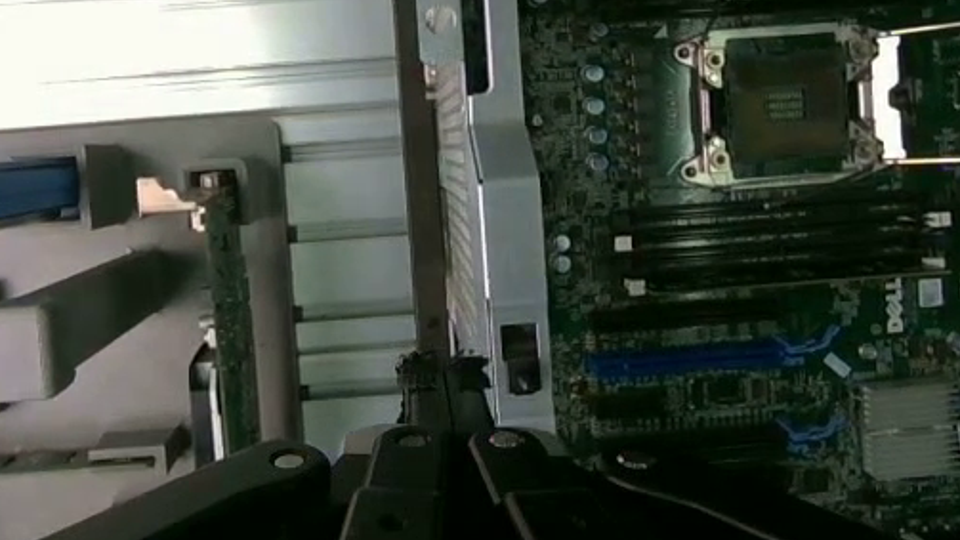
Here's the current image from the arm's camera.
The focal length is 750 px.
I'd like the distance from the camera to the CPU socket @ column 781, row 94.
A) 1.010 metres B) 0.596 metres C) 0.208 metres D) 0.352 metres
D
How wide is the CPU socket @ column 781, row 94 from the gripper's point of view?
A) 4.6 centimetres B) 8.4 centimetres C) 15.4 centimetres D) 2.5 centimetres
B
